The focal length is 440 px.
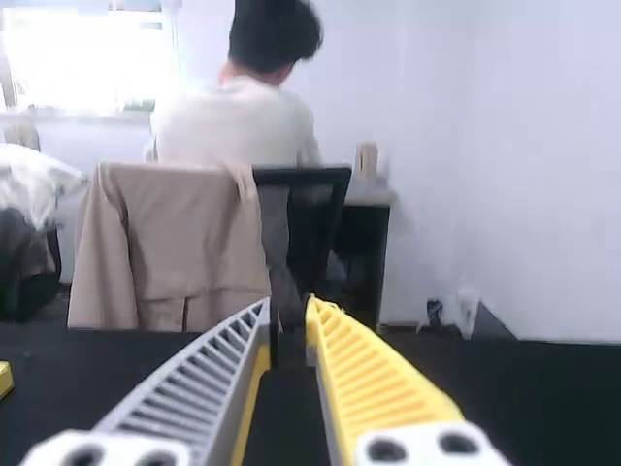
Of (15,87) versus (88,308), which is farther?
(15,87)

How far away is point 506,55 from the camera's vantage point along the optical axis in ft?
4.85

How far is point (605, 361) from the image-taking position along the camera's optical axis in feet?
2.23

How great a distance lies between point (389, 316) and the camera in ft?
6.62

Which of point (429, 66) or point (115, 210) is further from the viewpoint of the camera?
point (429, 66)

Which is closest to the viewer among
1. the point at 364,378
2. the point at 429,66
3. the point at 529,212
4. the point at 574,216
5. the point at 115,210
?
the point at 364,378

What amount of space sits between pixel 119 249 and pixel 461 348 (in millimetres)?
586

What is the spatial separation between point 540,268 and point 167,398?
1.41 m

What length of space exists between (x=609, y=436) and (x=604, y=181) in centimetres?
75.4

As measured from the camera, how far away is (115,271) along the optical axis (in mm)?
751

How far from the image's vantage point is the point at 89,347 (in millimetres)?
678

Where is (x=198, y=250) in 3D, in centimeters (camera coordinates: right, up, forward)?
(-18.1, -4.2, 78.4)

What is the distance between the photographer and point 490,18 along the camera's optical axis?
1584 mm

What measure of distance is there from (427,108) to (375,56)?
0.986ft

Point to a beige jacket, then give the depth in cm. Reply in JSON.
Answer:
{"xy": [166, 244], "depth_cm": 78.0}

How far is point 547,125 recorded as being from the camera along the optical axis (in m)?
1.27

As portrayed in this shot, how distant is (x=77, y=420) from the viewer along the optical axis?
514 mm

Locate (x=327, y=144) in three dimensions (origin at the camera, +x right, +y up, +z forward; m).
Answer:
(0.118, 0.359, 1.902)
